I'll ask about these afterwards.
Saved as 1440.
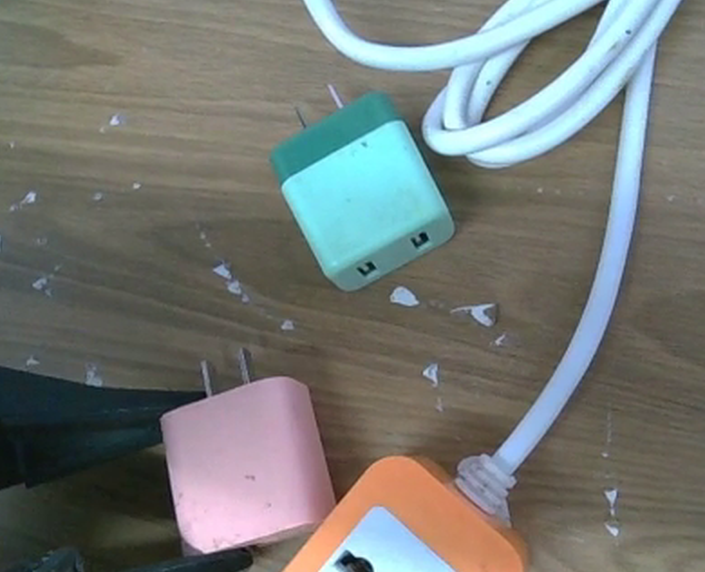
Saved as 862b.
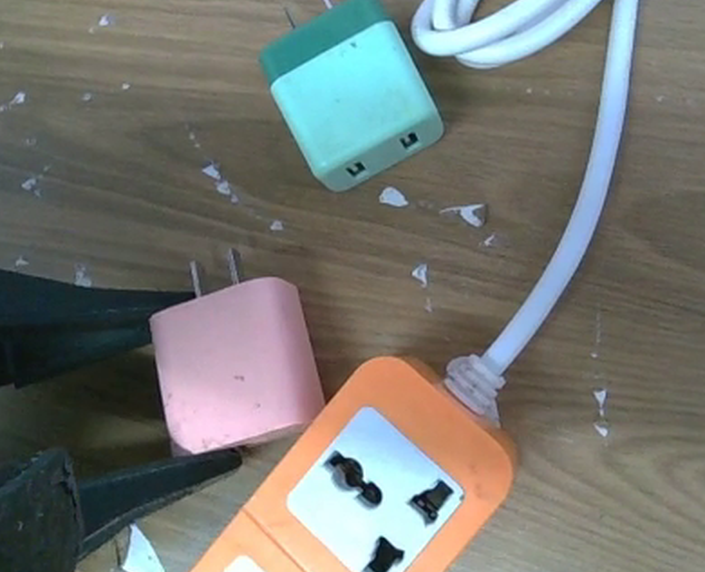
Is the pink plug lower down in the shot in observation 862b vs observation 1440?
No

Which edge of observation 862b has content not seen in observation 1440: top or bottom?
Bottom

